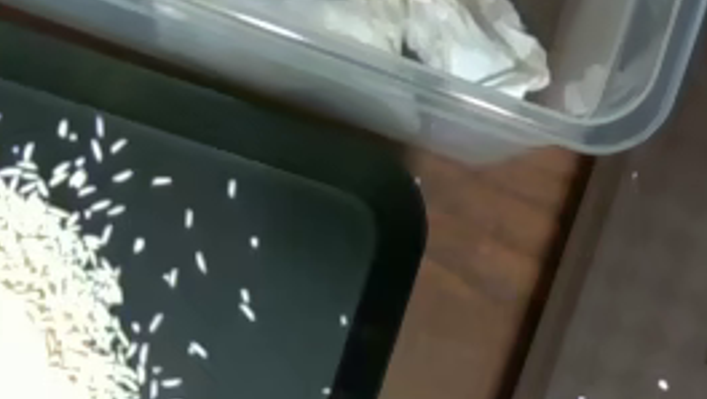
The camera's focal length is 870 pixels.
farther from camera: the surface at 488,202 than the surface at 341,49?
yep
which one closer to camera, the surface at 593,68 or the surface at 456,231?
surface at 593,68
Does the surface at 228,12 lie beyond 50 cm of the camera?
nope
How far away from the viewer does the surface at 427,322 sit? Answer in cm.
30
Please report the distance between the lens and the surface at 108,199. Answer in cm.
29
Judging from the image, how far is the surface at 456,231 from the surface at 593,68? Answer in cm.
8
